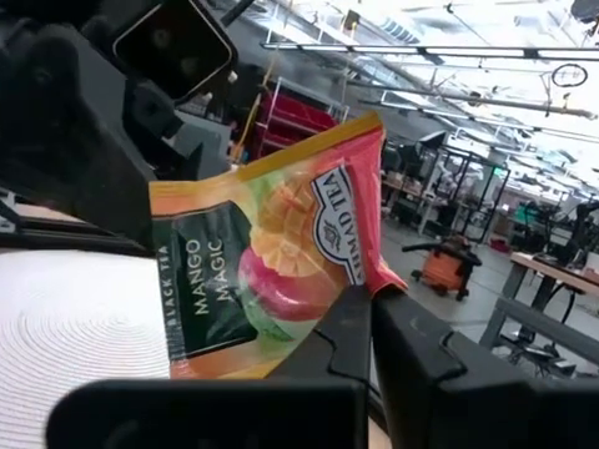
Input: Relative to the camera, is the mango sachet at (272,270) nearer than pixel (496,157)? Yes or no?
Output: Yes
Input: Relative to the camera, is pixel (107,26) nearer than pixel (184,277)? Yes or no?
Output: No
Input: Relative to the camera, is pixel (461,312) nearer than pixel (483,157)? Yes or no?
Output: Yes
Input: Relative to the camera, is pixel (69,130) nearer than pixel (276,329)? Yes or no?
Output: No
